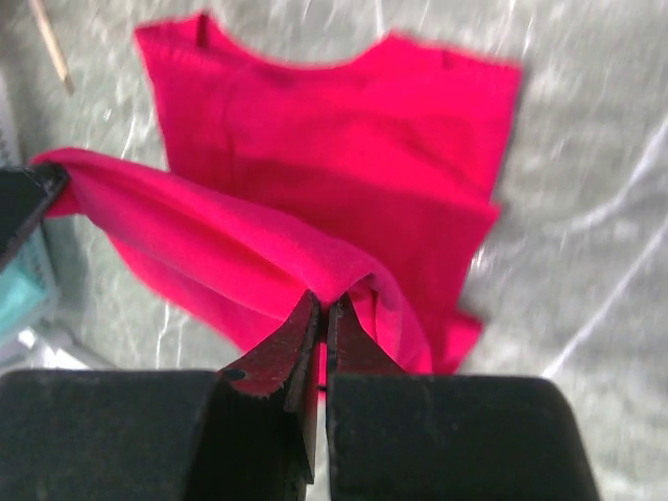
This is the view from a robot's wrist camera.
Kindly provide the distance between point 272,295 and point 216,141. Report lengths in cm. 13.5 cm
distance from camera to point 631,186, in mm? 177 mm
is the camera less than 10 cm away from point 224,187 No
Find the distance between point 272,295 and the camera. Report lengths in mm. 197 mm
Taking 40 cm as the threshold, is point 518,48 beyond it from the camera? No
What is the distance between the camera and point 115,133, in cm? 34.8 cm
